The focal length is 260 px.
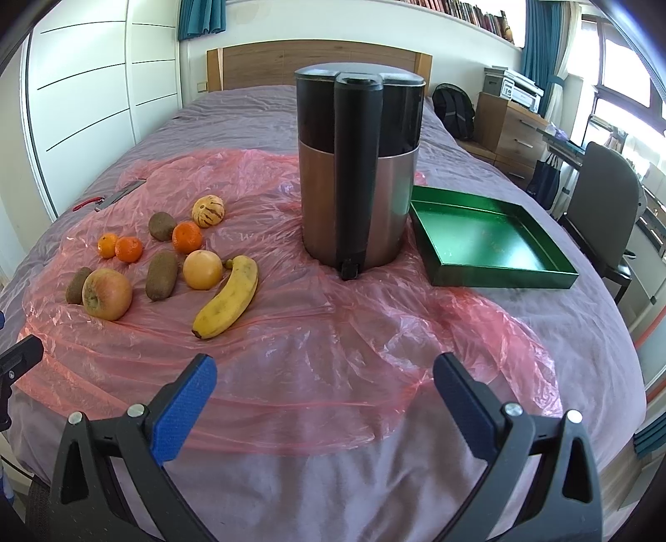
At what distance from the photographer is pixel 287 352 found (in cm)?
22.0

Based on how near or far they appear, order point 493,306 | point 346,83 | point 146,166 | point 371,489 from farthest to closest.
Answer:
point 146,166
point 493,306
point 371,489
point 346,83

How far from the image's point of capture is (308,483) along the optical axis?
14.7cm

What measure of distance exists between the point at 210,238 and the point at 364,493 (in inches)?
14.09

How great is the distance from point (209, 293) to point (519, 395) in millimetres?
349

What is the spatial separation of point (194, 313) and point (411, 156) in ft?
0.94

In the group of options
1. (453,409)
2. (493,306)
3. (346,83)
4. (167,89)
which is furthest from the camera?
(167,89)

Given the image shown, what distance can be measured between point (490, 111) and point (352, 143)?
6.385 feet

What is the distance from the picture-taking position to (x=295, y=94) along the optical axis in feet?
3.80

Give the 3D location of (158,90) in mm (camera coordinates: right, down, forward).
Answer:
(-1107, -1256, 1067)

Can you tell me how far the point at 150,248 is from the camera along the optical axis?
0.33 meters

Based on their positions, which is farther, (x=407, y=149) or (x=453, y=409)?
(x=407, y=149)

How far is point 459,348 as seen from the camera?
0.22 m

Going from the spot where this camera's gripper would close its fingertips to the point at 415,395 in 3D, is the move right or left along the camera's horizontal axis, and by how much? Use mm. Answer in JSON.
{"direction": "right", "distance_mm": 74}

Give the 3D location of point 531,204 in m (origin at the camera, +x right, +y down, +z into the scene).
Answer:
(0.584, -0.215, 0.529)

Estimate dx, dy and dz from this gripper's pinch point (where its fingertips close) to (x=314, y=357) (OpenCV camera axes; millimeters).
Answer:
(-11, 31, 90)

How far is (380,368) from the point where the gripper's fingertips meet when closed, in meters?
0.10

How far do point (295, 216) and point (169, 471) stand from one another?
0.37 metres

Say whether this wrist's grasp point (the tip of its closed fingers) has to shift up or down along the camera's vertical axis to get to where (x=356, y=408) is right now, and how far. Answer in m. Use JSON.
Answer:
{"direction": "down", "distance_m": 0.066}

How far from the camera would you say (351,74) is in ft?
0.46

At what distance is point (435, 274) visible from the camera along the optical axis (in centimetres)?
27.8

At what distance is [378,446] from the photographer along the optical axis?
6.67 inches

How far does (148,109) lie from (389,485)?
1.91m

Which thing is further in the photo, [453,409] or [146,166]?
[146,166]

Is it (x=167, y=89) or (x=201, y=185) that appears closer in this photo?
(x=201, y=185)

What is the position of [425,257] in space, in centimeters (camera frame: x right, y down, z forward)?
(12.8, -3.0, 30.9)

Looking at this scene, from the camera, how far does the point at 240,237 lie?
0.34 meters
